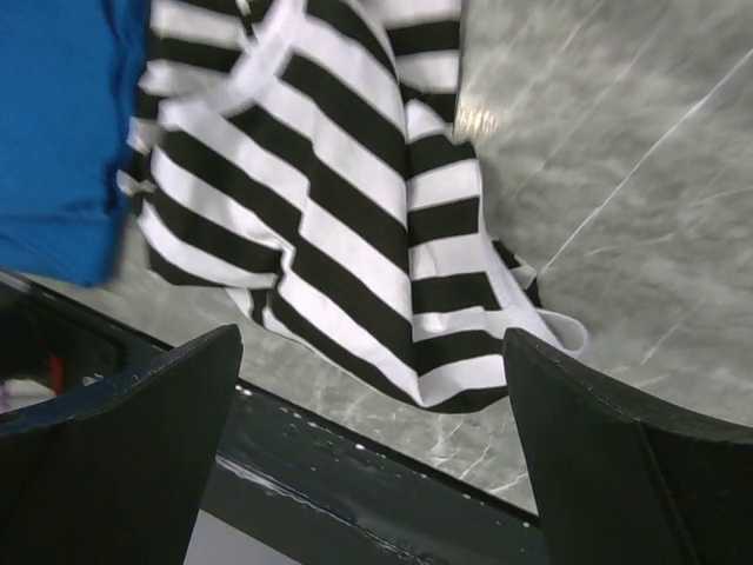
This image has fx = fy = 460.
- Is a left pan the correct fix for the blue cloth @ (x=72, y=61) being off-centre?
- Yes
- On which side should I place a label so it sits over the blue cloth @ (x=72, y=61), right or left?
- Left
